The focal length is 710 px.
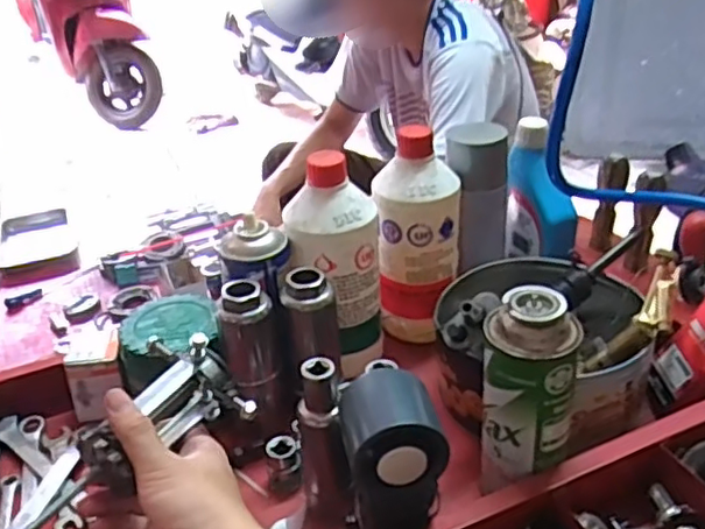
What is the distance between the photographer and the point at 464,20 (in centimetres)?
135.5

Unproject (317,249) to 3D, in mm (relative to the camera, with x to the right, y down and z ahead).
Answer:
(-32, -13, 653)

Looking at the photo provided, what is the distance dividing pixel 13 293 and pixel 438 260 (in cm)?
161.9

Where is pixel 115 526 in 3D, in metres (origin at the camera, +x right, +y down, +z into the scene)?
(-0.163, 0.180, 0.491)

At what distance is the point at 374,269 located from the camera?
2.237 ft

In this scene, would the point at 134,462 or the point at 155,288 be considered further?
the point at 155,288

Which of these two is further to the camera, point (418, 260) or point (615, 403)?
point (418, 260)

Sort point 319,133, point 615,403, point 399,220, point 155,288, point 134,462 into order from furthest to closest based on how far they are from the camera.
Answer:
point 155,288
point 319,133
point 399,220
point 615,403
point 134,462

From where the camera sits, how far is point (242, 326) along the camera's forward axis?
2.016 feet

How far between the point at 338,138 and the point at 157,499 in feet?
4.383

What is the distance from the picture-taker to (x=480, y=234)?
75.8 centimetres

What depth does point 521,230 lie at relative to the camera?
81.0cm

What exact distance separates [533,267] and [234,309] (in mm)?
306

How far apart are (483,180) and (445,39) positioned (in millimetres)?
721

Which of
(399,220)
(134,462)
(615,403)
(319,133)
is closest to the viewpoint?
(134,462)

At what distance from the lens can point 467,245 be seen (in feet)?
2.470

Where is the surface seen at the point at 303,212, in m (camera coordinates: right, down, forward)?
(-0.045, -0.048, 0.652)

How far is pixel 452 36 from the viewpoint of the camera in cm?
136.0

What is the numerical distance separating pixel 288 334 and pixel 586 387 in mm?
257

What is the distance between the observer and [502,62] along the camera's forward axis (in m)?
1.403

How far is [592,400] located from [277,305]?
0.277 meters

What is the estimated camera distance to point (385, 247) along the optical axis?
726 mm

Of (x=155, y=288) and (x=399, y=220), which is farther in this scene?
(x=155, y=288)
